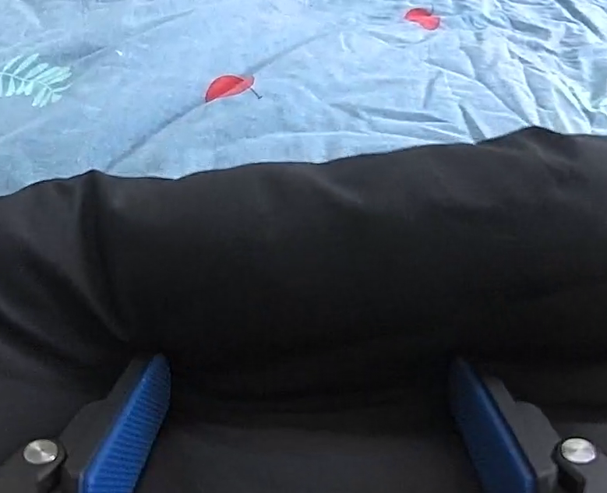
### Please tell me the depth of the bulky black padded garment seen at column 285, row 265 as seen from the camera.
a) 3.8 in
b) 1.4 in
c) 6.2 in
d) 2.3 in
a

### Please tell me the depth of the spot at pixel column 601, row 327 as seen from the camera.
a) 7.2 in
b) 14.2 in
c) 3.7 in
c

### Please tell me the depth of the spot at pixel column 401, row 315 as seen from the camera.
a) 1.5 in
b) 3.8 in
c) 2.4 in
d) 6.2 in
b

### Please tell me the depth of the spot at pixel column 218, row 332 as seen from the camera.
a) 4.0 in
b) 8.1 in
a

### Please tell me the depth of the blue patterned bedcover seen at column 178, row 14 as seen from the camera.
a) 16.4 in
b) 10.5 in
a

